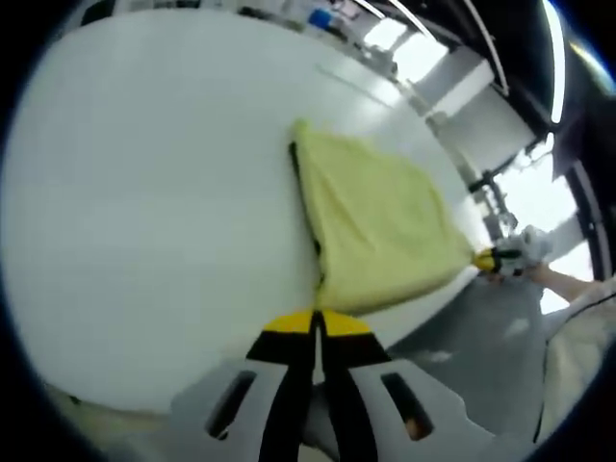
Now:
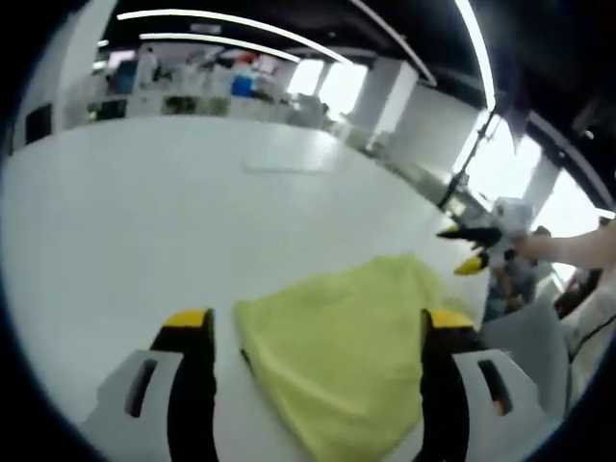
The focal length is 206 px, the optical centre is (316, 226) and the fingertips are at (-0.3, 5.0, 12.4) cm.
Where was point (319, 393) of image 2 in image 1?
[346, 203]
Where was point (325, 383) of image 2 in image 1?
[352, 201]
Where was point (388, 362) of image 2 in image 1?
[401, 222]
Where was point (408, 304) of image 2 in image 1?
[421, 201]
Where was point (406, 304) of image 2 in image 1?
[419, 200]
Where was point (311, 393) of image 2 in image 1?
[340, 198]
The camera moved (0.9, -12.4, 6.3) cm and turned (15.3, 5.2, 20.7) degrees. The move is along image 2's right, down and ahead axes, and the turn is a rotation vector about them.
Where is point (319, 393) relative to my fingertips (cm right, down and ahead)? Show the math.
In image 1: (346, 203)
Lens distortion: too large to triangulate
Depth ≈ 13.8 cm
Right of the camera ≈ 0.3 cm
Down from the camera ≈ 14.9 cm
From the fingertips = (right, down, depth) - fingertips = (0.3, 14.9, 13.8) - (-0.3, 5.0, 12.4) = (0.6, 9.9, 1.4) cm
Between the fingers? no
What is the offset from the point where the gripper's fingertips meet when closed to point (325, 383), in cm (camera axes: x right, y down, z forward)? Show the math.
In image 1: (352, 201)
Lens distortion: too large to triangulate
Depth ≈ 14.9 cm
Right of the camera ≈ 0.9 cm
Down from the camera ≈ 14.6 cm
From the fingertips = (right, down, depth) - fingertips = (0.9, 14.6, 14.9) - (-0.3, 5.0, 12.4) = (1.2, 9.6, 2.5) cm
Between the fingers? no
